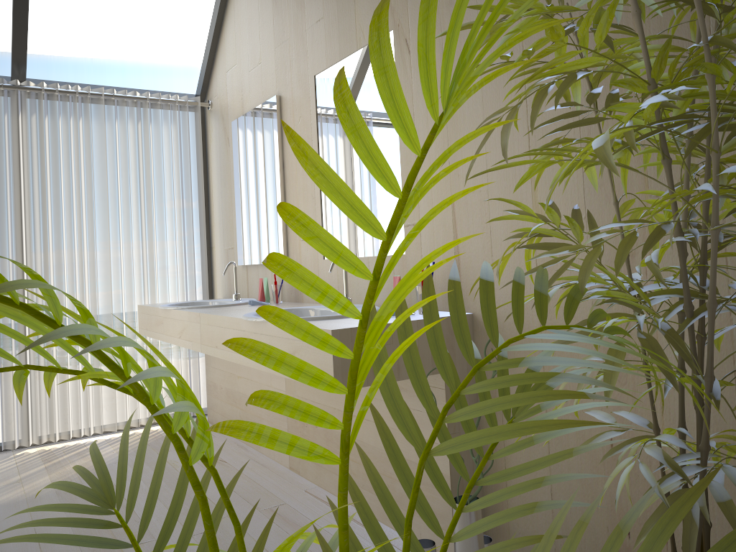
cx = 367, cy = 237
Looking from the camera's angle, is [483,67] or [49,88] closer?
[483,67]

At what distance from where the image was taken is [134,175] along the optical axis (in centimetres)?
397

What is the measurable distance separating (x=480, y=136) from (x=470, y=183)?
15cm

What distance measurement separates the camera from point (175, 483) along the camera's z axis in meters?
2.90

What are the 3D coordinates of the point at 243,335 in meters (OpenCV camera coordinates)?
(-0.47, 0.36, 2.38)

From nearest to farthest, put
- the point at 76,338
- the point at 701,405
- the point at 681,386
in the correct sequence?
the point at 76,338
the point at 701,405
the point at 681,386

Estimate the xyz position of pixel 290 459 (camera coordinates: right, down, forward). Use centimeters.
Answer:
(-37, 105, 300)

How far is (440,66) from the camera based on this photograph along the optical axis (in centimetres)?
220

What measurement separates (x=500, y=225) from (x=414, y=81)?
2.25ft

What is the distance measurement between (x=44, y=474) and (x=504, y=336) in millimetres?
2483

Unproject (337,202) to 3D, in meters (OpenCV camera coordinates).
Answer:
(-0.02, -0.02, 0.36)

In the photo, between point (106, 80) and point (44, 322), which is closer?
point (44, 322)

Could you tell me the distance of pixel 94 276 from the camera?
12.4 feet

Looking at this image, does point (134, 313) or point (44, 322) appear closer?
point (44, 322)

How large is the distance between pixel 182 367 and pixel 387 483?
218cm

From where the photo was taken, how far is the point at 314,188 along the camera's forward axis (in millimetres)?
3009

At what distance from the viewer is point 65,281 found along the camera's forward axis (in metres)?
3.69

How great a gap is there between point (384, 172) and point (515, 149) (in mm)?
1601

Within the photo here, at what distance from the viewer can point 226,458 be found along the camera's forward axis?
323cm

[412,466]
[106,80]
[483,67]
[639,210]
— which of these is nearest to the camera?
[483,67]

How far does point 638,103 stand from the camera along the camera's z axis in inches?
35.4

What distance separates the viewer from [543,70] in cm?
75

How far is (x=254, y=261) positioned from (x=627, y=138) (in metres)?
2.96
